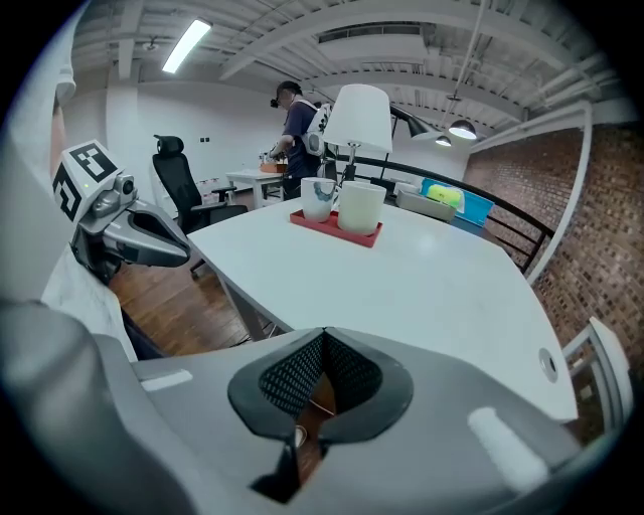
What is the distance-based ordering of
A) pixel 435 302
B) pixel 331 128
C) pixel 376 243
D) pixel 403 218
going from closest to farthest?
pixel 435 302
pixel 376 243
pixel 331 128
pixel 403 218

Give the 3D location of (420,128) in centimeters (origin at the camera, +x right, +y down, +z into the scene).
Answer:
(42.8, -56.0, 49.3)

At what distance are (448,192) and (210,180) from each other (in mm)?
3959

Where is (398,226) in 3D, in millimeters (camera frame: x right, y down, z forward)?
(205, -74, 388)

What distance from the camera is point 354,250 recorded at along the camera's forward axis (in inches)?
10.49

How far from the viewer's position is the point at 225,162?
288.7cm

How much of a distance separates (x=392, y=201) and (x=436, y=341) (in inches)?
26.58

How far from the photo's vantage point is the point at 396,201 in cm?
62.4

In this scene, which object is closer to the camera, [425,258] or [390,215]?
[425,258]

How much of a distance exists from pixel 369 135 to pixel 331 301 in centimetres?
39.8

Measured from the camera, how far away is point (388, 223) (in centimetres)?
40.0

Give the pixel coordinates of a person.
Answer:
(296, 126)

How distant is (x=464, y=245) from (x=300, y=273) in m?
0.457

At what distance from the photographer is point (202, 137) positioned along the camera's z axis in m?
2.243

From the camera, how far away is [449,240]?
358mm

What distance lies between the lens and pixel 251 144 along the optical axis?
10.383 feet

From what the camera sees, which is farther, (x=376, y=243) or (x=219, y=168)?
(x=219, y=168)

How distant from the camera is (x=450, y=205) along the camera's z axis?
495mm
